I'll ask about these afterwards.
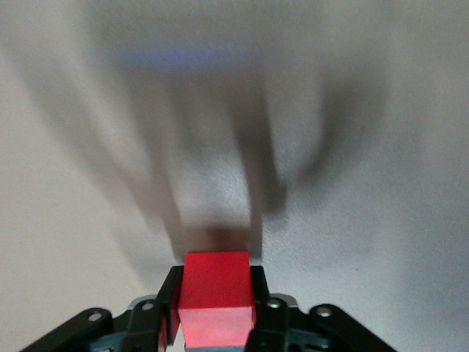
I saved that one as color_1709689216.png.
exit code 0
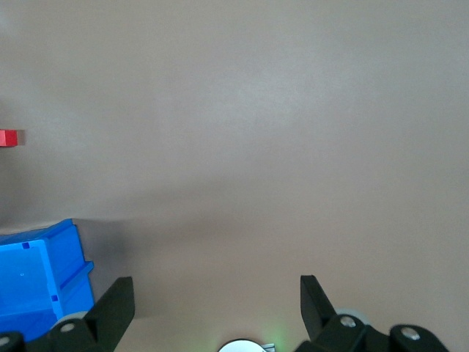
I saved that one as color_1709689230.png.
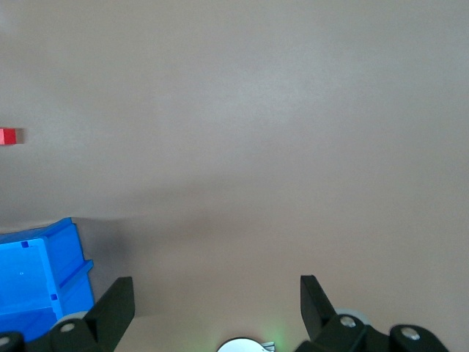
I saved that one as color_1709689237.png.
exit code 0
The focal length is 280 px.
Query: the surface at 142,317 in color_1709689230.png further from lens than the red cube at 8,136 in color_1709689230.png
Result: yes
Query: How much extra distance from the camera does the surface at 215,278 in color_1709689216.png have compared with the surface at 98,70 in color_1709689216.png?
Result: The camera's distance to the surface at 215,278 in color_1709689216.png is greater than its distance to the surface at 98,70 in color_1709689216.png by 33 mm.
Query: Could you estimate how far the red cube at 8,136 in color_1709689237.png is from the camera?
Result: From where the picture was taken, the red cube at 8,136 in color_1709689237.png is about 634 mm away.
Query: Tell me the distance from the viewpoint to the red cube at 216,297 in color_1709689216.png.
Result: Along the camera's viewing axis, the red cube at 216,297 in color_1709689216.png is 133 mm out.
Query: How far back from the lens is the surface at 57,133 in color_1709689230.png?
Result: The distance between the lens and the surface at 57,133 in color_1709689230.png is 661 mm.
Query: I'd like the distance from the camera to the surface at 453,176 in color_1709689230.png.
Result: The camera is separated from the surface at 453,176 in color_1709689230.png by 692 mm.
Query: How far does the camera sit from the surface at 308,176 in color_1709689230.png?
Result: Seen from the camera, the surface at 308,176 in color_1709689230.png lies at a depth of 686 mm.
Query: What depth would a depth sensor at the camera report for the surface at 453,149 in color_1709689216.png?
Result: The camera depth at the surface at 453,149 in color_1709689216.png is 125 mm.
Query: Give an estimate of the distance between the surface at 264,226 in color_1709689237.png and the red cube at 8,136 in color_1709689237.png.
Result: The vector from the surface at 264,226 in color_1709689237.png to the red cube at 8,136 in color_1709689237.png has a length of 624 mm.
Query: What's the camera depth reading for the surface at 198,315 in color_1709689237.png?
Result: Relative to the camera, the surface at 198,315 in color_1709689237.png sits at a depth of 737 mm.
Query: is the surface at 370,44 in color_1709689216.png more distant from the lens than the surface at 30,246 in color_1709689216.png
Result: no
